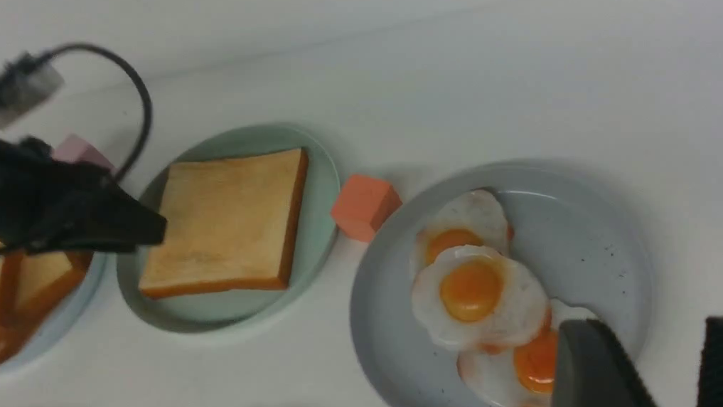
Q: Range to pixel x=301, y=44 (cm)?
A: ~62.3 centimetres.
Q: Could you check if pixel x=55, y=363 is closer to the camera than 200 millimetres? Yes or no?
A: No.
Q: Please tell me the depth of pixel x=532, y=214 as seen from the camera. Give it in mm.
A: ~432 millimetres.
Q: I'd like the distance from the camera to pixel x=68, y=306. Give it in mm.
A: ~520 millimetres.
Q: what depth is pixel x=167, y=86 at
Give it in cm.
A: ~66.0 centimetres.
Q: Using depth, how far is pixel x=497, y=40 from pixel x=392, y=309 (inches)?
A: ~9.9 inches.
